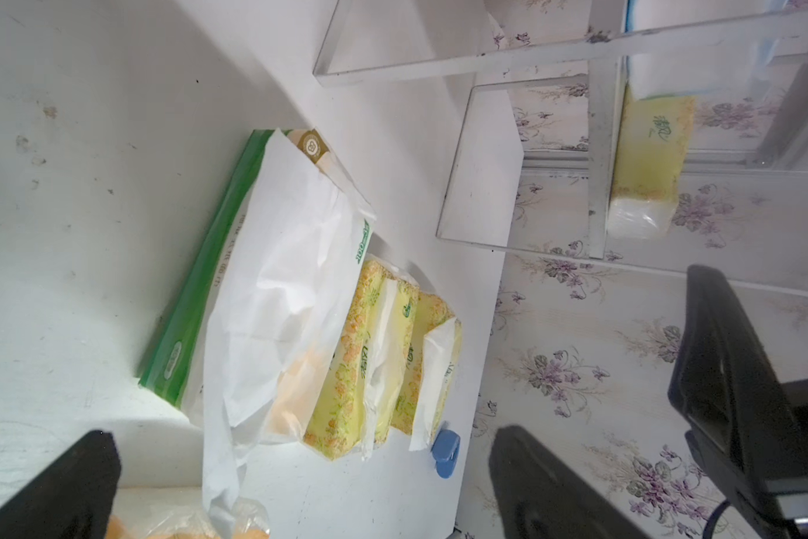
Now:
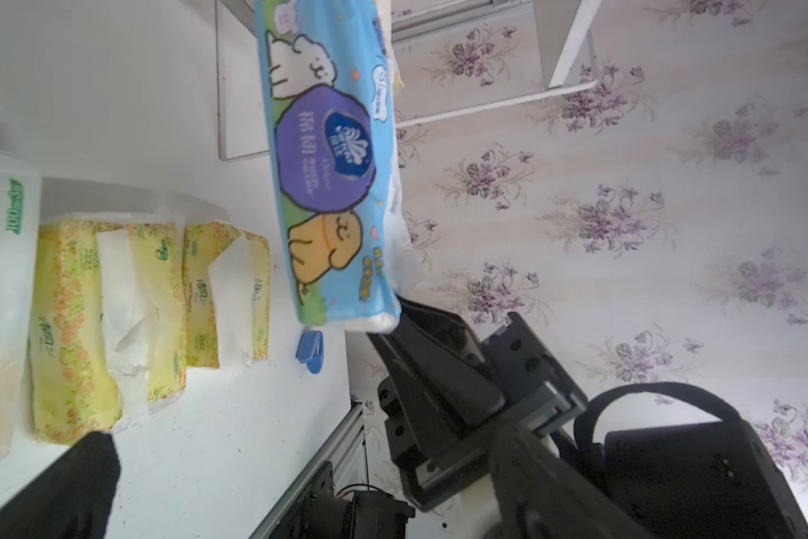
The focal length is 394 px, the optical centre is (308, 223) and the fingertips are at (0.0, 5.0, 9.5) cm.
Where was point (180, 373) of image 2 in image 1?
[387, 426]
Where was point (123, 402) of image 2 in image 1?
[364, 432]
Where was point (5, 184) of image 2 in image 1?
[362, 222]
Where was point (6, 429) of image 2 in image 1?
[305, 416]
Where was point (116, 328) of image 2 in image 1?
[371, 363]
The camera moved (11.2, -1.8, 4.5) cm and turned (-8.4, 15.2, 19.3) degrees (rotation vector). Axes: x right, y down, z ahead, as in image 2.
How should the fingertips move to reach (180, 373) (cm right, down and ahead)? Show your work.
In image 1: (387, 426)
Lens distortion: small
With the camera's turn undone = (387, 426) rotated by (8.4, -15.2, -19.3) degrees = (329, 336)
Disparity in x = 329 - 180 = 149 px
Pixels from centre = 329 - 308 = 21 px
Depth = (focal length * move right - pixels from centre * move ahead) / disparity = (394 * 11.2 - 21 * 4.5) / 149 = (4412.8 - 94.5) / 149 = 4318.3 / 149 = 29.0 cm
Right of the camera: about -9.4 cm
Down from the camera: about 10.4 cm
Offset = (right, down, depth) - fingertips = (-9.4, 10.4, 29.0) - (0.0, 5.0, 9.5) = (-9.4, 5.4, 19.5) cm
If I closed now, would that point be between the fingertips? no
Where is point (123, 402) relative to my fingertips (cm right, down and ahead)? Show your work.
In image 1: (364, 432)
Lens distortion: small
With the camera's turn undone = (364, 432) rotated by (8.4, -15.2, -19.3) degrees = (312, 349)
Disparity in x = 312 - 123 = 189 px
Pixels from centre = 312 - 308 = 4 px
Depth = (focal length * move right - pixels from centre * move ahead) / disparity = (394 * 11.2 - 4 * 4.5) / 189 = (4412.8 - 18) / 189 = 4394.8 / 189 = 23.3 cm
Right of the camera: about -10.9 cm
Down from the camera: about 9.9 cm
Offset = (right, down, depth) - fingertips = (-10.9, 9.9, 23.3) - (0.0, 5.0, 9.5) = (-10.9, 4.9, 13.8) cm
If I closed now, would that point be between the fingertips? no
